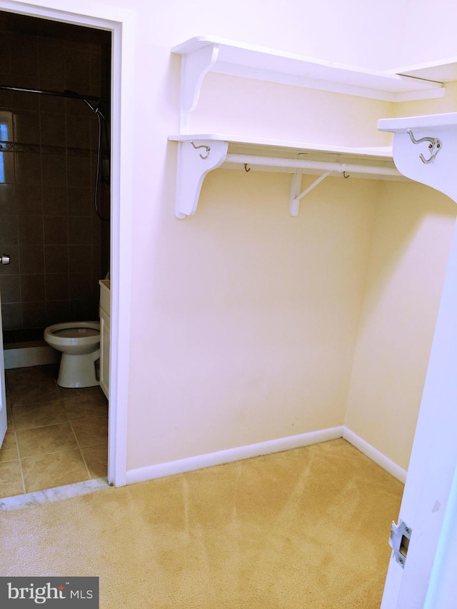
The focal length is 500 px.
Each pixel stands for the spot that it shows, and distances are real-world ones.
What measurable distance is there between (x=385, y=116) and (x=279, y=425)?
1664 mm

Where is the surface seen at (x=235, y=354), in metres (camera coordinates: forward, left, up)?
(2.45, -0.04, -0.24)

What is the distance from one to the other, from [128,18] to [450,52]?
1342 millimetres

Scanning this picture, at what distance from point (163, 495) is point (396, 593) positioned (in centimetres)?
169

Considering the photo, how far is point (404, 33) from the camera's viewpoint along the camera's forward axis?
238 centimetres

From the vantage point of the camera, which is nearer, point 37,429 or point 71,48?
point 37,429

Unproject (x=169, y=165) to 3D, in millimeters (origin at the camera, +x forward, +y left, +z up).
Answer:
(2064, 241, 571)

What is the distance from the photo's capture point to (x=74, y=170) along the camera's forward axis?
12.2 ft

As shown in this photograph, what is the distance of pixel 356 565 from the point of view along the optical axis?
77.2 inches

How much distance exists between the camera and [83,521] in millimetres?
2061

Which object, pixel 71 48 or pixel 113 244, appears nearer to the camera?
pixel 113 244

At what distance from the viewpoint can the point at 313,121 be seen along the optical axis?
2307 mm

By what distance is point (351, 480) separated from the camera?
2.50 m

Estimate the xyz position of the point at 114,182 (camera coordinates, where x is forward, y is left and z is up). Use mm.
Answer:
(2006, 453, 486)

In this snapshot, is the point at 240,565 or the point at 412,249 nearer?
the point at 240,565

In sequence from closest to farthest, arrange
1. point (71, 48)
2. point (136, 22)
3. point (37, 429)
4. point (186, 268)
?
point (136, 22), point (186, 268), point (37, 429), point (71, 48)

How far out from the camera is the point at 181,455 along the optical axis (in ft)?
8.00

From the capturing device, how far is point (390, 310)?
2559 mm

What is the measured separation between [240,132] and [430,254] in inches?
40.2

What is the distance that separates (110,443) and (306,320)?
3.70 feet

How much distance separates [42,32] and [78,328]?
1.95m

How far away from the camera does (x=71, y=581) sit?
177 centimetres

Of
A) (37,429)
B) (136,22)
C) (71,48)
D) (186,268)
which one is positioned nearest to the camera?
(136,22)
